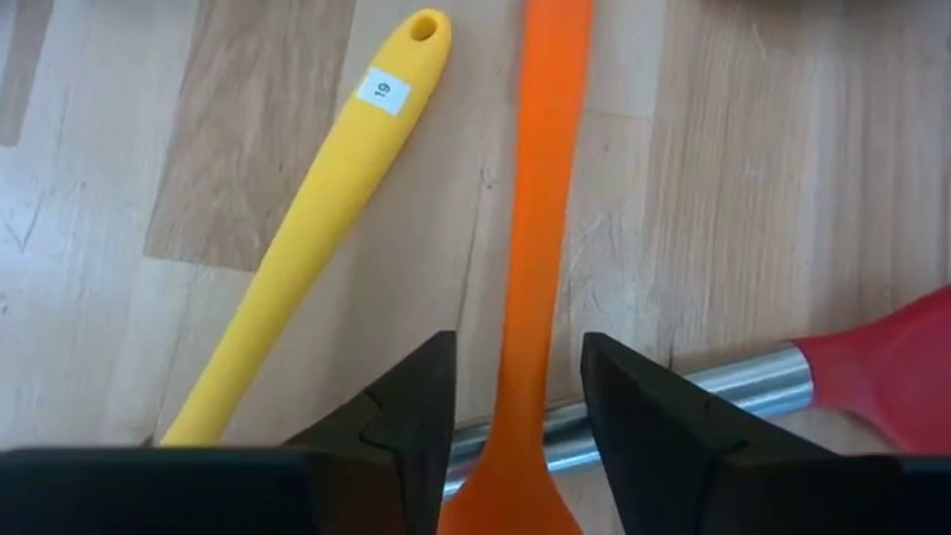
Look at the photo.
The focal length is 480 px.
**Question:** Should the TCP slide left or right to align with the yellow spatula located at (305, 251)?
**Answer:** left

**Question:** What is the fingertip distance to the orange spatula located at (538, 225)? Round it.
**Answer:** ~3 centimeters

